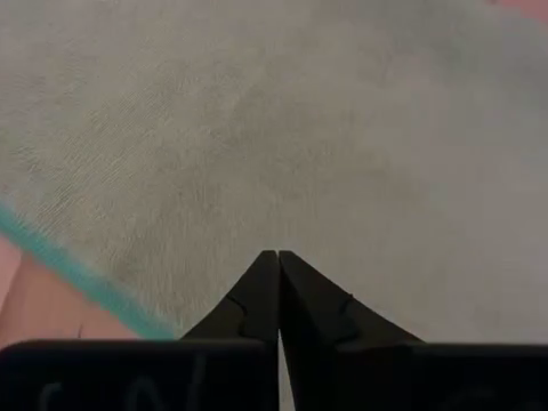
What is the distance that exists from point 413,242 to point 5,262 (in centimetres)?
17.1

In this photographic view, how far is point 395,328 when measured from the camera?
65mm

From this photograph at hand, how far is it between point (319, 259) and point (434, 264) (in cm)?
4.8

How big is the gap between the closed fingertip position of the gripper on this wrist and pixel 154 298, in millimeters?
63

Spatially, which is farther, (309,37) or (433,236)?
(309,37)

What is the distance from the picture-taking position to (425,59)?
0.196 m

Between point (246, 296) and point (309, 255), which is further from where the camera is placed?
point (309, 255)

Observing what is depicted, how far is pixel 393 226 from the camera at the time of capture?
0.530 feet

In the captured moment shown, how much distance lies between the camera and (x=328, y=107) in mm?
181

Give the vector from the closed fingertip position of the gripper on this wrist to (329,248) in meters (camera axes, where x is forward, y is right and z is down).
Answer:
(0.047, 0.020, -0.002)

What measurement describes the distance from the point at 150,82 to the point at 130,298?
10.6 centimetres

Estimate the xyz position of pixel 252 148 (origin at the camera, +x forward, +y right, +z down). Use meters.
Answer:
(0.171, -0.010, -0.026)

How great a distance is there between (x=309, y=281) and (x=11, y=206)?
0.142 meters

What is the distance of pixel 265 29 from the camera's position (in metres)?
0.197

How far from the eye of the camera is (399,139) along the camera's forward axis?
178 millimetres

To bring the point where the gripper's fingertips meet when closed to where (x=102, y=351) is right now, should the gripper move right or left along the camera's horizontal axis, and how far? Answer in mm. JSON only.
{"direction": "left", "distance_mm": 19}

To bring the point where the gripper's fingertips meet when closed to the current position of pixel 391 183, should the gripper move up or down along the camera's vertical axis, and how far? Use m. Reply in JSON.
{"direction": "up", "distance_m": 0.030}

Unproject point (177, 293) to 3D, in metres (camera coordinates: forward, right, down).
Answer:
(0.145, -0.039, 0.035)

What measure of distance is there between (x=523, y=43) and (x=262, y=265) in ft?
0.658

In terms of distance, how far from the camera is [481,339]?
0.147m

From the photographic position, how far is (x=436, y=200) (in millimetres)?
167

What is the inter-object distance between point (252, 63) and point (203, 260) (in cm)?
10.4

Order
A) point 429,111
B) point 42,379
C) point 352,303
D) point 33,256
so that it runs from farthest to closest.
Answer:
point 429,111 → point 33,256 → point 352,303 → point 42,379

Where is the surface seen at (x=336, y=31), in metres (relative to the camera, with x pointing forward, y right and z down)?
(0.199, 0.033, -0.093)

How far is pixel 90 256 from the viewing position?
0.148 metres

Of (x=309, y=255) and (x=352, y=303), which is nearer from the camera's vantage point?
(x=352, y=303)

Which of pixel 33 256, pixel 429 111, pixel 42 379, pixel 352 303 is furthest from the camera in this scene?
pixel 429 111
